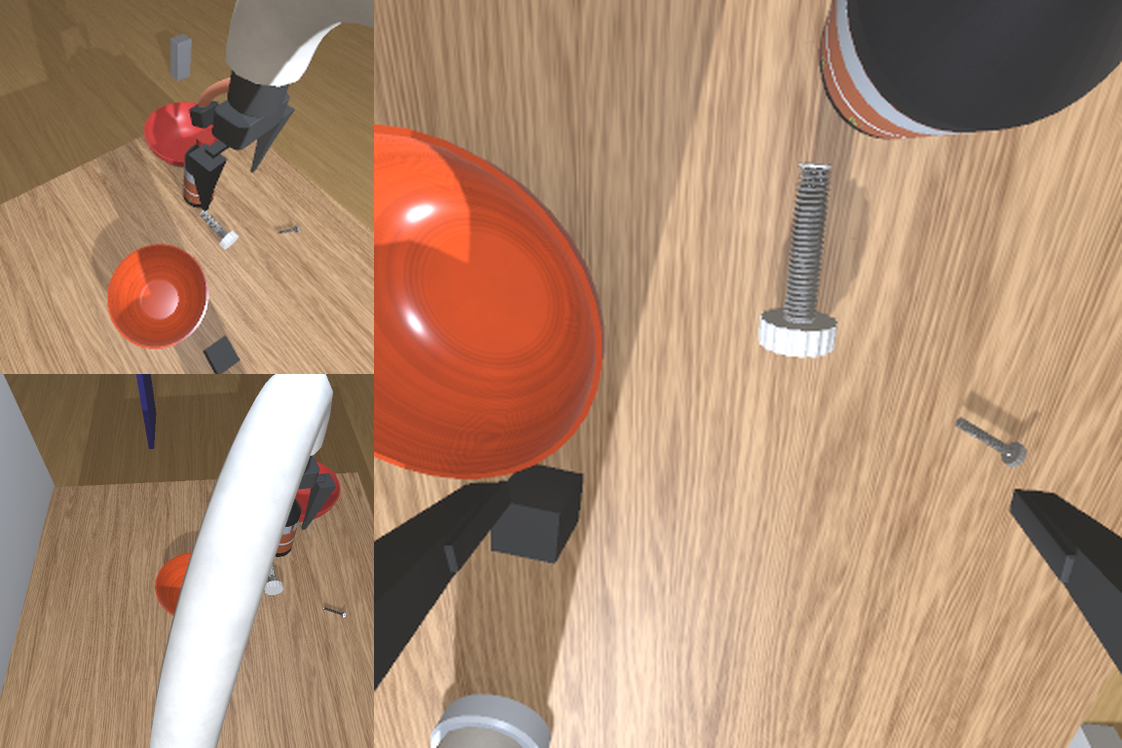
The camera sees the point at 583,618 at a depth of 0.37 m.
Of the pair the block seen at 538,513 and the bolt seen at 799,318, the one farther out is the block.
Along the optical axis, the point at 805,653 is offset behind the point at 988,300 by 0.11 m.
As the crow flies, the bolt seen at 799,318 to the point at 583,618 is 0.28 m.
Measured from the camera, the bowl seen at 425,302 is 0.28 m away.
